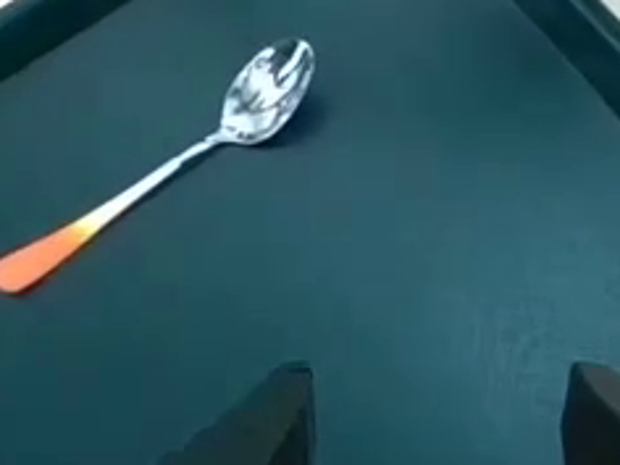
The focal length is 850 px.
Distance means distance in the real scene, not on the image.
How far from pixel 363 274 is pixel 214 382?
7.7cm

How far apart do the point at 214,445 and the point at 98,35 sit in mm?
384

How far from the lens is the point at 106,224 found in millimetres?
394

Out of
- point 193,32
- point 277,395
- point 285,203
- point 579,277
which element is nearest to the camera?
point 277,395

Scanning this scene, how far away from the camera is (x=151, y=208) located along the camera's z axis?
1.288 ft

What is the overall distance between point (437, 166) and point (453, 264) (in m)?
0.05

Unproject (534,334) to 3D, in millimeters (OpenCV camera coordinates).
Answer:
(90, 41, 339)

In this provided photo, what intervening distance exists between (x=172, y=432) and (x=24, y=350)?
0.08 m

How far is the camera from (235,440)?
0.271 ft

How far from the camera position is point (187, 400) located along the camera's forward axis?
14.04 inches

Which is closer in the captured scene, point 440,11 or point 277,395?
point 277,395

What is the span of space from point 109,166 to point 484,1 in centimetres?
19.1

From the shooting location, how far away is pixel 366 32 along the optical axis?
40.7 cm

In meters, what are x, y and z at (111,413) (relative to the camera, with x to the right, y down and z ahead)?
(-0.082, 0.076, 0.360)

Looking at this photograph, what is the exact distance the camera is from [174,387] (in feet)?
1.18

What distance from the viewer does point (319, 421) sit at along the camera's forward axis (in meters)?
0.34

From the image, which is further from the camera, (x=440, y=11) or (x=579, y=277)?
(x=440, y=11)

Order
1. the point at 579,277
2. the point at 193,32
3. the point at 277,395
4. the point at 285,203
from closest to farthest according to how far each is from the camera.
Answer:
the point at 277,395
the point at 579,277
the point at 285,203
the point at 193,32

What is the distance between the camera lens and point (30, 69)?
43.4cm

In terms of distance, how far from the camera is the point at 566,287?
34.4 cm

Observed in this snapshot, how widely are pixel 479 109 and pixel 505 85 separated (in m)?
0.02

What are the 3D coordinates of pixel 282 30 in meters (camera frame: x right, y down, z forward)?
(-0.012, -0.096, 0.416)

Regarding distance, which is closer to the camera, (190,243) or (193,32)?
(190,243)
